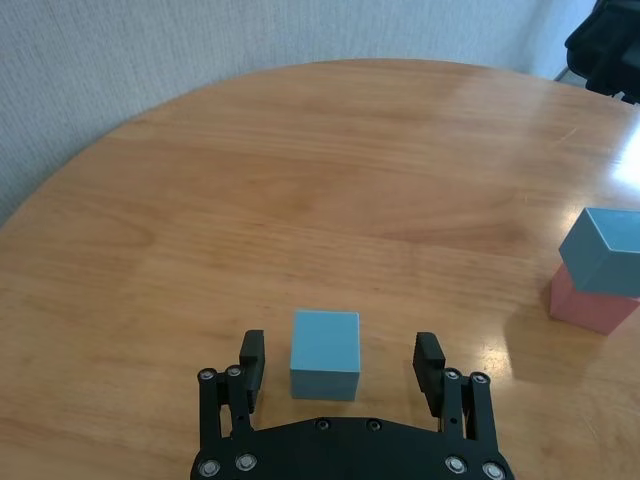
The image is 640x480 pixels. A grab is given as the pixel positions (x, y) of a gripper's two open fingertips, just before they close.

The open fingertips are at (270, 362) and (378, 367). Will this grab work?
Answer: Yes

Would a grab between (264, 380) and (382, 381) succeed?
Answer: Yes

